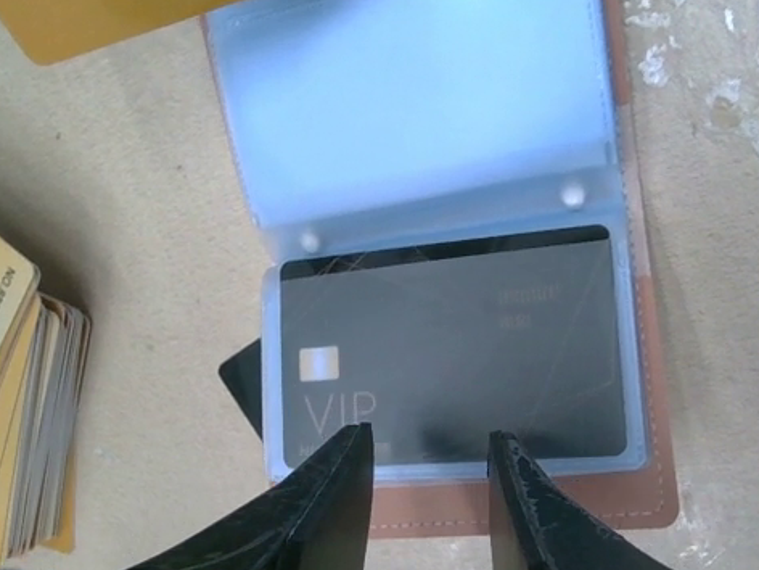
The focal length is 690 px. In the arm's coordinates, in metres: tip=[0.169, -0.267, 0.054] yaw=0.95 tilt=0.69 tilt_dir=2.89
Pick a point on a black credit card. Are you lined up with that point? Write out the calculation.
Black credit card: pixel (452, 342)
Spot straight below the gripper: (448, 425)
Gap right in the image ≈ -0.001 m
Gap up in the image ≈ 0.018 m
Image right, in the arm's axes = (cos(yaw), sin(yaw)) = (cos(0.95), sin(0.95)) = (0.582, 0.813)
Image up, in the arm's axes = (-sin(yaw), cos(yaw)) = (-0.813, 0.582)
Move = gap right × image right + gap up × image up = -0.001 × (0.582, 0.813) + 0.018 × (-0.813, 0.582) = (-0.015, 0.010) m
New position = tip + move = (0.169, -0.267) + (-0.015, 0.010) = (0.154, -0.257) m
Length of the move = √((-0.015)² + 0.010²) = 0.018 m
Lined up (within 0.02 m)? 0.018 < 0.02, so yes
